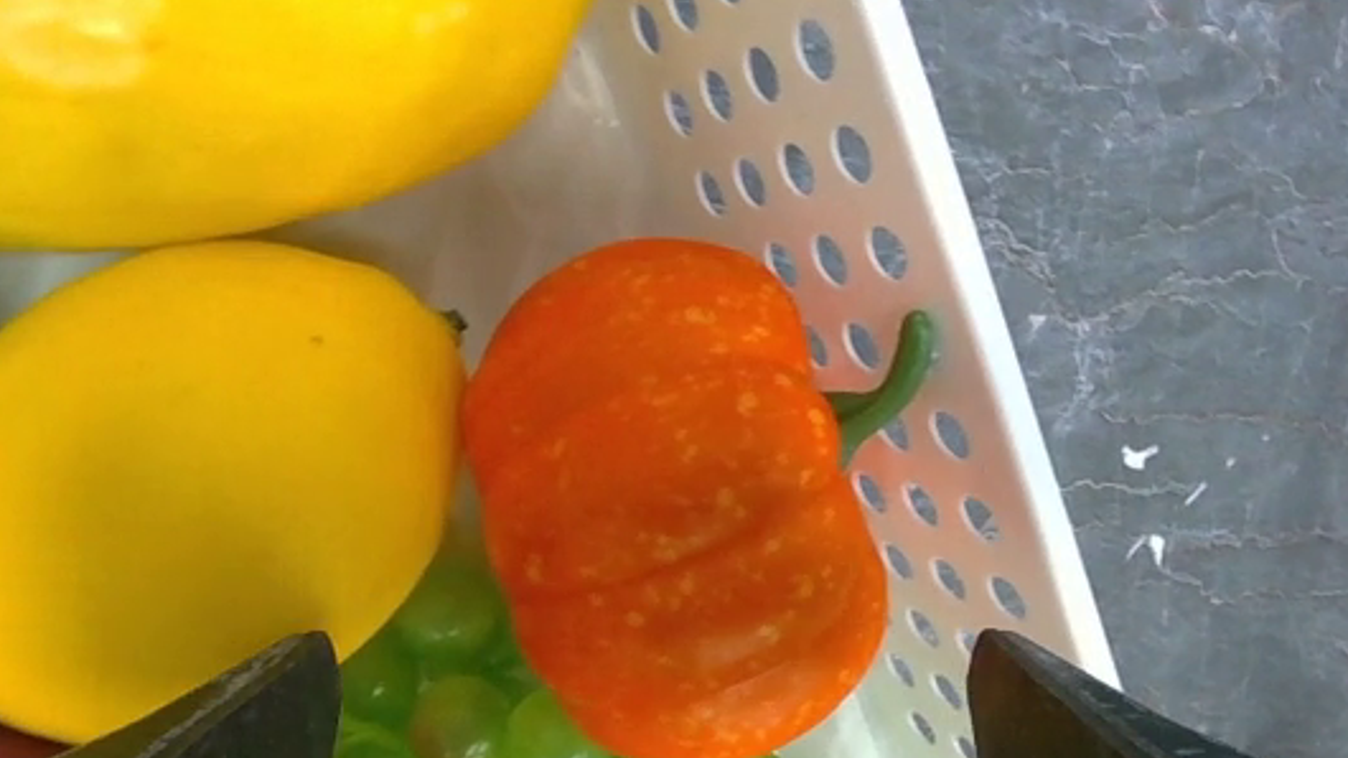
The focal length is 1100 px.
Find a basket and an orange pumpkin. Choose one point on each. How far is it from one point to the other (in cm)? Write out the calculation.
Basket: pixel (733, 128), depth ≈ 17.6 cm
Orange pumpkin: pixel (660, 443), depth ≈ 14.4 cm
Difference across the image ≈ 5.4 cm
Depth difference = 17.6 − 14.4 = 3.2 cm
Distance = √(difference across the image² + depth difference²) = √(5.4² + 3.2²) = 6.3 cm
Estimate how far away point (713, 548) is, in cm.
14.3
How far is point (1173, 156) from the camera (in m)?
0.258
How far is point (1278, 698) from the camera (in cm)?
30.2
